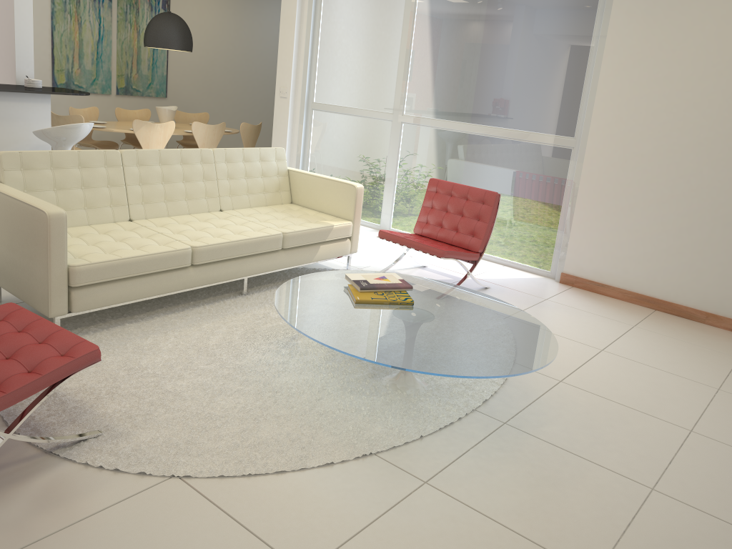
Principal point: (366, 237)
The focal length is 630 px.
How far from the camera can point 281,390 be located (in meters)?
3.16

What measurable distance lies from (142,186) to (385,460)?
279cm

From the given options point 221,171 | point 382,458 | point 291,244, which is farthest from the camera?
point 221,171

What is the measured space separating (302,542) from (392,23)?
5.47 metres

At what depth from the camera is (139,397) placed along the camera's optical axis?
298 centimetres

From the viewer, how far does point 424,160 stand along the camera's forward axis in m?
6.49

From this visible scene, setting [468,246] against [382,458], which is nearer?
[382,458]

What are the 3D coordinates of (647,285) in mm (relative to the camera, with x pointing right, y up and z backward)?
(2309, -398, -5195)

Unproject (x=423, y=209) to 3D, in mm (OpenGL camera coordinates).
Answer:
(499, 243, -5488)

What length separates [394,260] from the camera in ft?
19.1

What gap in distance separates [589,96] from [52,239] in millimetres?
4214

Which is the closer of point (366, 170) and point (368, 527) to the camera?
point (368, 527)

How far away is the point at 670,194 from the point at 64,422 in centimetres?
449

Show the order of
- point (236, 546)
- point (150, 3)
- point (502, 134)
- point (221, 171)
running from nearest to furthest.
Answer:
point (236, 546) < point (221, 171) < point (502, 134) < point (150, 3)

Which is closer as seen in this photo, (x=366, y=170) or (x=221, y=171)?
(x=221, y=171)

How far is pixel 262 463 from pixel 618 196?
389cm

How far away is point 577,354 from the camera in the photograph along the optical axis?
4.07 meters

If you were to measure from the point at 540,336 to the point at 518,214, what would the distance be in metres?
2.87

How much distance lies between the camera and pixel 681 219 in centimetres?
497

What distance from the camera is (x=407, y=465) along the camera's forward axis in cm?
267

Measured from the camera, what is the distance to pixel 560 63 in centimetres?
549

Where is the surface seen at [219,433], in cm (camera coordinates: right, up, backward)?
(-63, -85, -274)

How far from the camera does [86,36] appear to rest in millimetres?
8493
